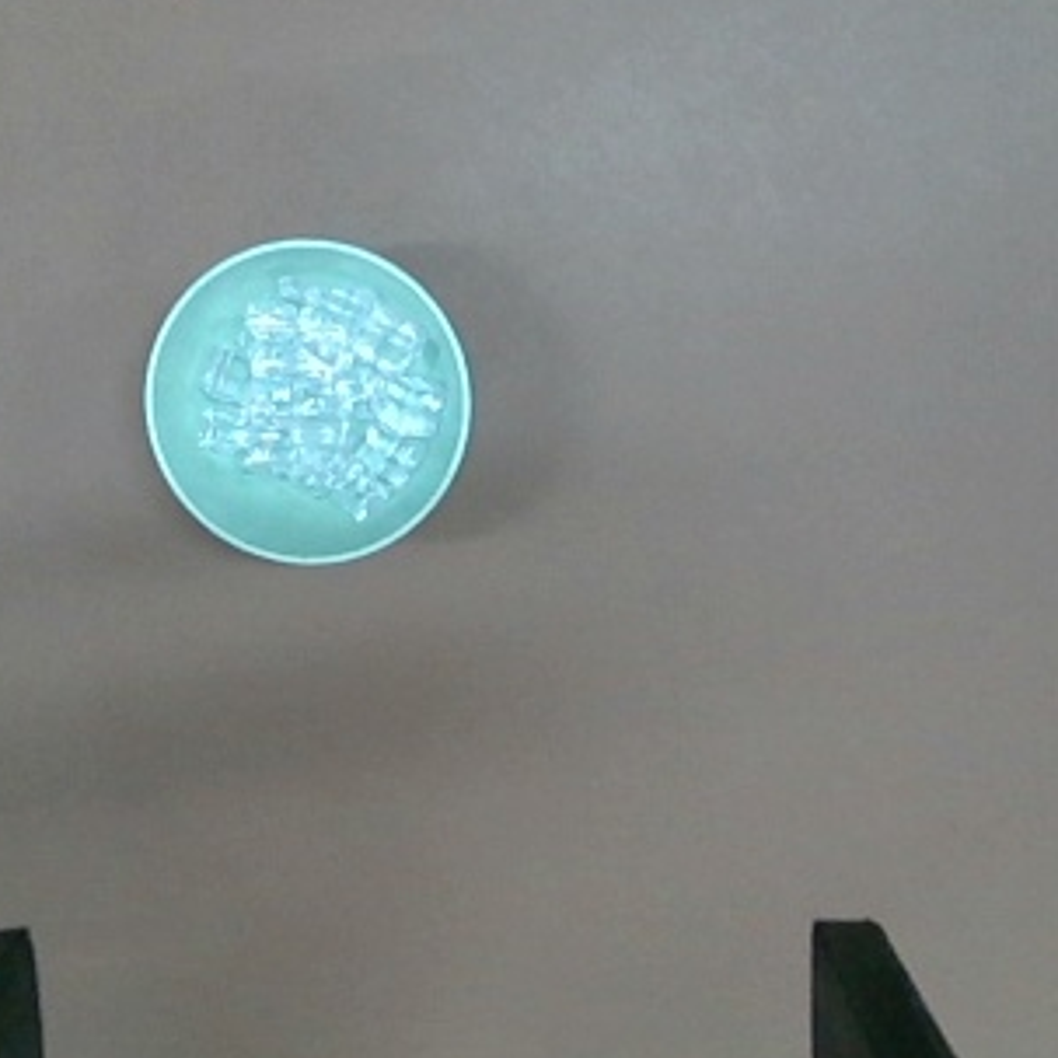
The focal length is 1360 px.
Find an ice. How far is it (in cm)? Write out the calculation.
Location: (305, 396)
Edges: (230, 342), (429, 442)
Span in the image = √((429 - 230)² + (442 - 342)²) = 223 px
True span ≈ 9.6 cm
Distance from the camera = focal length × true span / span in the image = 1360 × 9.6 / 223 = 58.5 cm
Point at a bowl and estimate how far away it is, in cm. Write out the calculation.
Location: (165, 413)
Edges: (144, 401), (473, 401)
Span in the image = 473 - 144 = 329 px
True span ≈ 13.8 cm
Distance from the camera = focal length × true span / span in the image = 1360 × 13.8 / 329 = 57.0 cm
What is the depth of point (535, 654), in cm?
62.6
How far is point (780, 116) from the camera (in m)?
0.592
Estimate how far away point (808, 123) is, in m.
0.592
